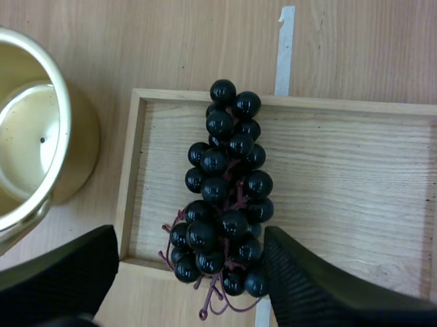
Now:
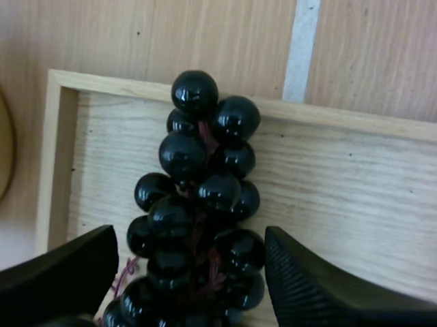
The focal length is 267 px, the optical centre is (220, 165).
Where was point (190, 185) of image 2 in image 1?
[222, 145]
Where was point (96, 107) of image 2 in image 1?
[157, 112]
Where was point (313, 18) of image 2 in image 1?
[288, 52]
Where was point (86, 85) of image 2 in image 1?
[155, 95]
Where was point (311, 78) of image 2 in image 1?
[291, 86]
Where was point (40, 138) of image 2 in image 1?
[117, 136]
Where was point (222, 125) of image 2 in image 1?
[240, 107]
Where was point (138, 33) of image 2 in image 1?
[182, 67]
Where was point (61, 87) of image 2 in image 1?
[140, 98]
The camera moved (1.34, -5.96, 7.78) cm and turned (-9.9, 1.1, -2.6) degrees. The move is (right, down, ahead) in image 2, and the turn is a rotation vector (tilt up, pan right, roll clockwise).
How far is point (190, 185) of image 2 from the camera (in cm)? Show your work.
Same point in image 1: (222, 145)
Lens distortion: small
With the camera's turn undone = (222, 145) rotated by (9.9, -1.1, 2.6) degrees = (219, 98)
Disparity in y = 98 − 185 = -87 px
Pixels from centre = 98 − 165 = -67 px
Depth = (focal length × move down − pixels from centre × move ahead) ÷ disparity = (267 × (-5.96) − (-67) × 7.78) ÷ (-87) = (-1591.32 − (-521.26)) ÷ (-87) = -1070.06 ÷ (-87) = 12.3 cm
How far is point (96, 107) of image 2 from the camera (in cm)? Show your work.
Same point in image 1: (157, 112)
Lens distortion: small
With the camera's turn undone = (157, 112) rotated by (9.9, -1.1, 2.6) degrees = (152, 58)
Disparity in x = 152 − 96 = 56 px
Pixels from centre = 152 − 220 = -68 px
Depth = (focal length × move right − pixels from centre × move ahead) ÷ disparity = (267 × 1.34 − (-68) × 7.78) ÷ 56 = (357.78 − (-529.04)) ÷ 56 = 886.82 ÷ 56 = 15.8 cm
